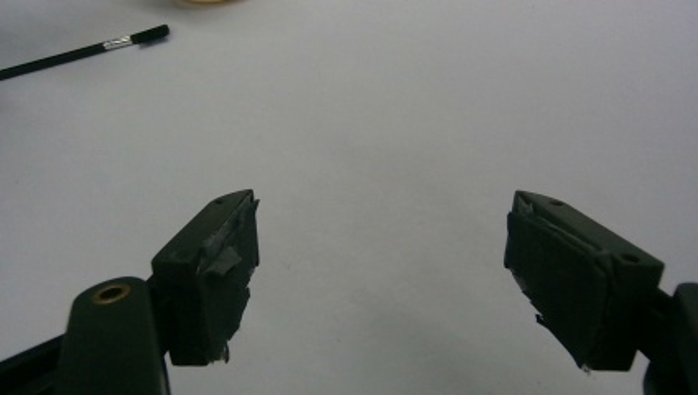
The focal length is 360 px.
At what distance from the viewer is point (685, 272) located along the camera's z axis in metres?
0.15

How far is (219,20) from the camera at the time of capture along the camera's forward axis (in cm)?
29.3

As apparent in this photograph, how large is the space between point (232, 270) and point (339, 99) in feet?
0.56

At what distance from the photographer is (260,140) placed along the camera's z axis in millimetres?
213

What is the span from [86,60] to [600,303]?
345mm

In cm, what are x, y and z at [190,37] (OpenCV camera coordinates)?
(-12.5, -12.7, 28.2)

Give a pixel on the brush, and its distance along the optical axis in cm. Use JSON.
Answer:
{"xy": [81, 51], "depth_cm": 27.2}

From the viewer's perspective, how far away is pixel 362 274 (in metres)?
0.16

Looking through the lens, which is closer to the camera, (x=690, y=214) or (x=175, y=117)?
(x=690, y=214)

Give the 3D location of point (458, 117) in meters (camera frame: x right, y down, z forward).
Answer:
(0.066, -0.048, 0.215)

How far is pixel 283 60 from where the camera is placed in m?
0.26

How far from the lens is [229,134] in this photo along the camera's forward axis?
21.9cm

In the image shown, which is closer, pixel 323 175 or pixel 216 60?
pixel 323 175

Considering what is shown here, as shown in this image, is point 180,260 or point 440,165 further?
point 440,165

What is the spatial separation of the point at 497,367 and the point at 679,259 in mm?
100

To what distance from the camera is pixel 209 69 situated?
0.26m

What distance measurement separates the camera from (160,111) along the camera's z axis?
0.23 m

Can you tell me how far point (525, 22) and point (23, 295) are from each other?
0.35m
